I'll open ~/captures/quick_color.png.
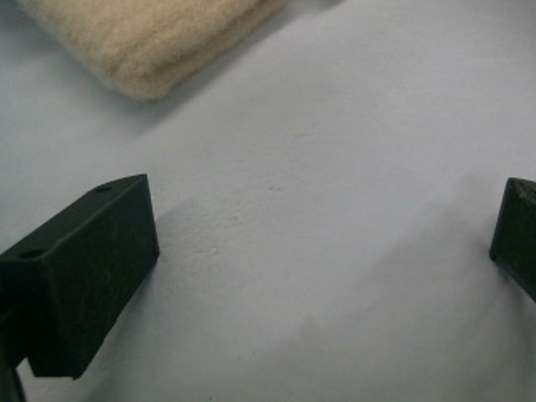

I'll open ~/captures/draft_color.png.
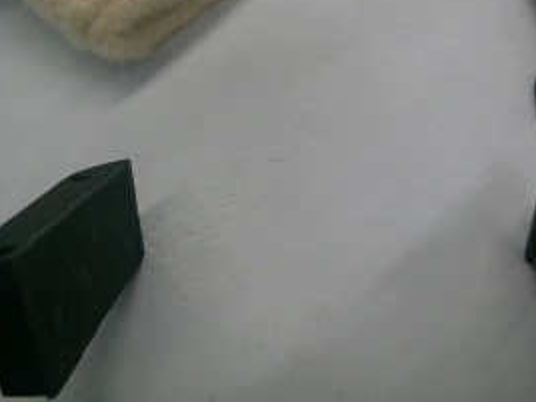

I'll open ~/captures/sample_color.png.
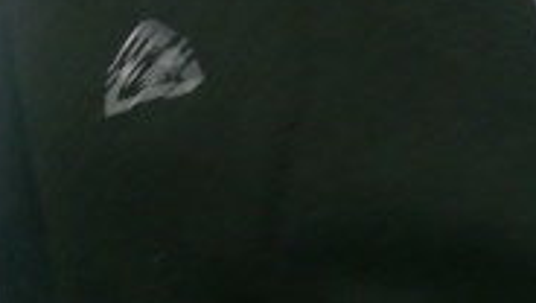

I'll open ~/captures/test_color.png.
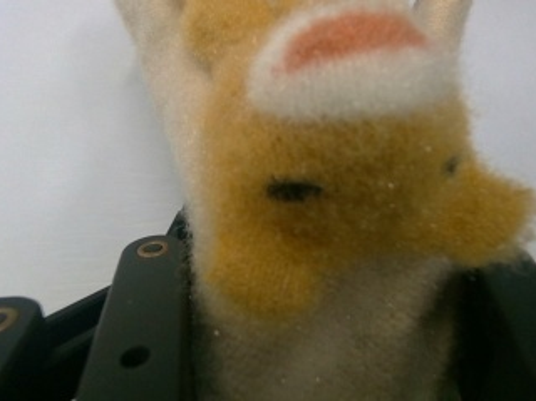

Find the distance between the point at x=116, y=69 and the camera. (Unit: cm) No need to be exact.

about 15 cm

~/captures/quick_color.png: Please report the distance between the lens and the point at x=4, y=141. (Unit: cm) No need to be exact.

about 12 cm

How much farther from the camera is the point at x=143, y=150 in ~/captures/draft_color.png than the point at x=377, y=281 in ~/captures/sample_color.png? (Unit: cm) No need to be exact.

3 cm

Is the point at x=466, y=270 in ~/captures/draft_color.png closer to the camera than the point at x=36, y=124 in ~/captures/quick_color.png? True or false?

true

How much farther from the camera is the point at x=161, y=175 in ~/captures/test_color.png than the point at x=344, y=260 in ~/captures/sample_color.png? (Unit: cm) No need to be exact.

5 cm

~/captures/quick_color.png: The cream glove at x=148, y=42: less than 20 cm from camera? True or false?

true

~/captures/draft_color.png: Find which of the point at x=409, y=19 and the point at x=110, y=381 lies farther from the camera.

the point at x=409, y=19

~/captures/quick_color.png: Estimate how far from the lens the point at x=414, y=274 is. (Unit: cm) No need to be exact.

about 9 cm

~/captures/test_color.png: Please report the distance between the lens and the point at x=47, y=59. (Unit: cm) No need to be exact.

about 15 cm

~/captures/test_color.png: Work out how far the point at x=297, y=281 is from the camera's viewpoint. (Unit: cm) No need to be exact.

about 6 cm

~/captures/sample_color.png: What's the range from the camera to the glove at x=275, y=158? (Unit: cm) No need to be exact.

about 9 cm

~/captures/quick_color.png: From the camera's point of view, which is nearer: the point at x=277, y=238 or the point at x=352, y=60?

the point at x=277, y=238

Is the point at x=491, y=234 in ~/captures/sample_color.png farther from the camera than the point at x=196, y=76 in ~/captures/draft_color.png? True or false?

false

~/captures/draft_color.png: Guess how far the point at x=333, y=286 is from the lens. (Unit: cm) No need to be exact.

about 10 cm

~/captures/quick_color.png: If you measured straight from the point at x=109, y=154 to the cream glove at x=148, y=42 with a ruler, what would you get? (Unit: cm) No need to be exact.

about 4 cm

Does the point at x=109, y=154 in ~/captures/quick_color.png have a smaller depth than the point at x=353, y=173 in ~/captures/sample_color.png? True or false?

false

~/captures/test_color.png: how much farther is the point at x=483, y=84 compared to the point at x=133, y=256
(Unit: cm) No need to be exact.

about 6 cm

